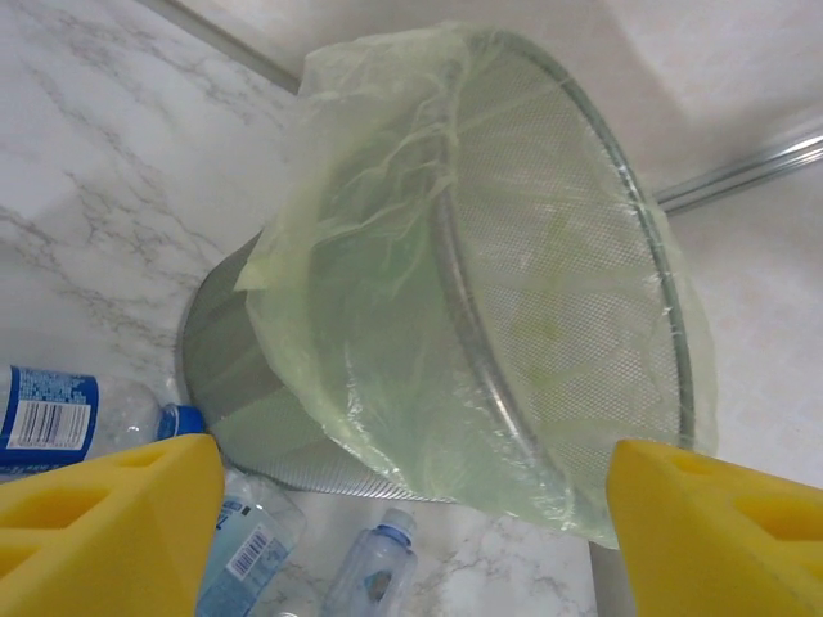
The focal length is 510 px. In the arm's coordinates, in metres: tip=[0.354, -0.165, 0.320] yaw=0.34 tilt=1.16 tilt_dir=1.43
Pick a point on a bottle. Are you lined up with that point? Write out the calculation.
Bottle: pixel (376, 572)
Spot straight below the gripper: (28, 504)
Offset right in the picture ≈ 0.272 m
Offset up in the picture ≈ -0.042 m
Picture right, in the arm's axes = (cos(yaw), sin(yaw)) = (cos(0.34), sin(0.34)) = (0.943, 0.333)
Picture up, in the arm's axes = (-sin(yaw), cos(yaw)) = (-0.333, 0.943)
Move = offset right × picture right + offset up × picture up = 0.272 × (0.943, 0.333) + (-0.042) × (-0.333, 0.943) = (0.270, 0.051) m
New position = tip + move = (0.354, -0.165) + (0.270, 0.051) = (0.624, -0.114) m
Distance to move = √(0.270² + 0.051²) = 0.275 m
Lined up (within 0.02 m)? 0.275 ≥ 0.02, so no
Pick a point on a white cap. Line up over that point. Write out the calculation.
White cap: pixel (395, 519)
Spot straight below the gripper: (28, 504)
Offset right in the picture ≈ 0.283 m
Offset up in the picture ≈ 0.002 m
Picture right, in the arm's axes = (cos(yaw), sin(yaw)) = (cos(0.34), sin(0.34)) = (0.943, 0.333)
Picture up, in the arm's axes = (-sin(yaw), cos(yaw)) = (-0.333, 0.943)
Move = offset right × picture right + offset up × picture up = 0.283 × (0.943, 0.333) + 0.002 × (-0.333, 0.943) = (0.266, 0.096) m
New position = tip + move = (0.354, -0.165) + (0.266, 0.096) = (0.620, -0.069) m
Distance to move = √(0.266² + 0.096²) = 0.283 m
Lined up already (within 0.02 m)? 0.283 ≥ 0.02, so no
